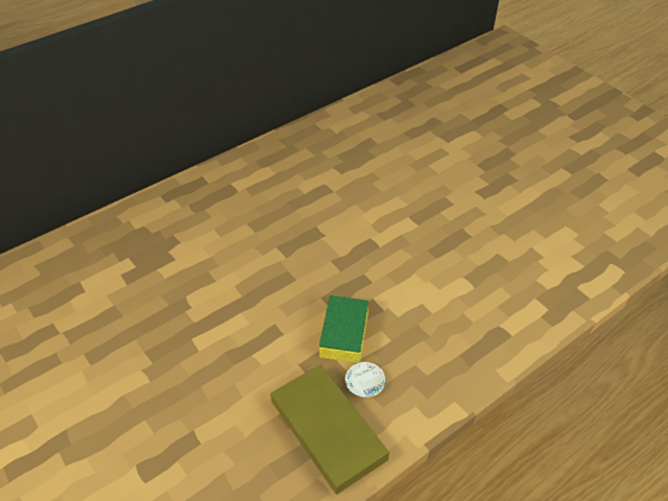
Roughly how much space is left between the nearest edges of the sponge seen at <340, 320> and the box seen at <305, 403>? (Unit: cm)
~2.5 centimeters
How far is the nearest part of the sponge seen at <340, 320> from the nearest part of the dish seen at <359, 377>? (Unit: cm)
~0.6 centimeters
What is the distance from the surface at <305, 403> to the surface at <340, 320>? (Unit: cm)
~14.0 centimeters
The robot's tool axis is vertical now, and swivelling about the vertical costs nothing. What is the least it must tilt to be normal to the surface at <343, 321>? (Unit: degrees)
~0 deg
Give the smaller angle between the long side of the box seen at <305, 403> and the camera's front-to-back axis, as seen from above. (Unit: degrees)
~35 deg
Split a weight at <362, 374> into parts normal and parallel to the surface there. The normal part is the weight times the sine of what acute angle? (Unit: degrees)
~88 deg
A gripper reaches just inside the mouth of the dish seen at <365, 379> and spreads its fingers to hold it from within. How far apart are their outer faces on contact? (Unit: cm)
~5.4 centimeters
